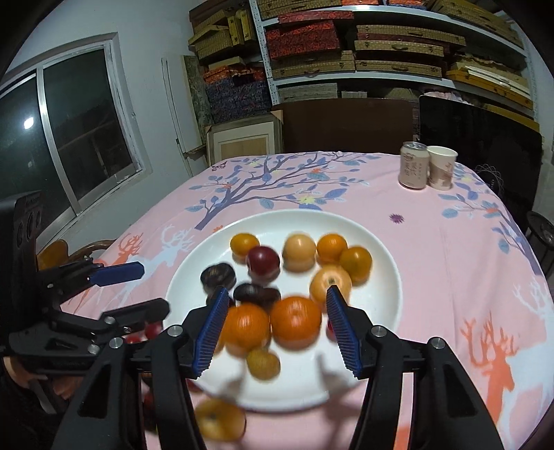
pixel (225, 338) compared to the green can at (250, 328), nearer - not visible
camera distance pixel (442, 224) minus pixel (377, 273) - 60 mm
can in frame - yes
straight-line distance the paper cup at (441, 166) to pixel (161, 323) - 529 mm
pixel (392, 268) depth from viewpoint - 197 mm
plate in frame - yes
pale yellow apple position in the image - (299, 250)
